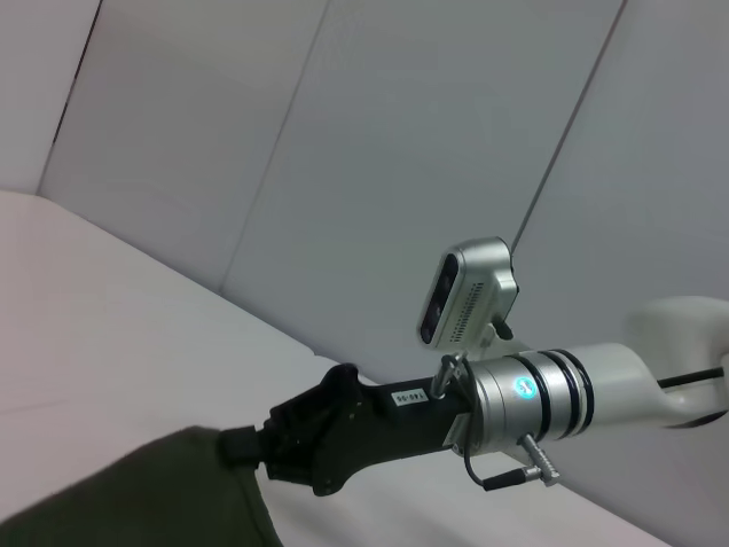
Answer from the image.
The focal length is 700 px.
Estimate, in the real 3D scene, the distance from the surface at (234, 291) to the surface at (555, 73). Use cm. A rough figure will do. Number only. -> 54
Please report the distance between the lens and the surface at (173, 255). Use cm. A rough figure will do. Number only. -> 109
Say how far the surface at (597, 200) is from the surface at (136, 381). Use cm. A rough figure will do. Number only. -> 56
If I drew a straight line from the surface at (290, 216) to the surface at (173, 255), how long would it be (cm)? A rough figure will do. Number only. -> 21
